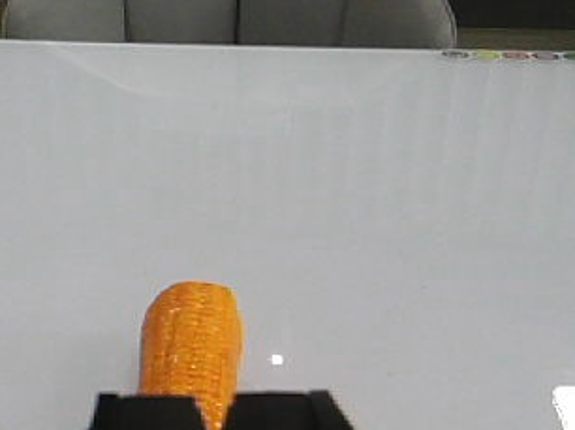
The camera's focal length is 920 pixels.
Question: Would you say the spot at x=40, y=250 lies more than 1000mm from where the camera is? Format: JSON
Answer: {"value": false}

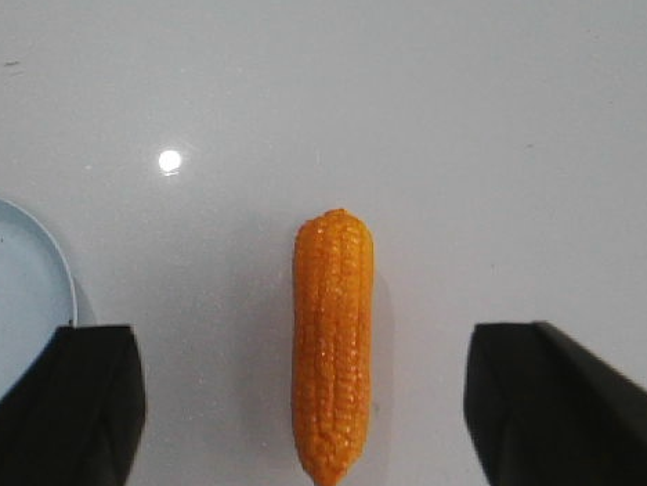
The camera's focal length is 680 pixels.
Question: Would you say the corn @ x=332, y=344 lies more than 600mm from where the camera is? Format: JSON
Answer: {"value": false}

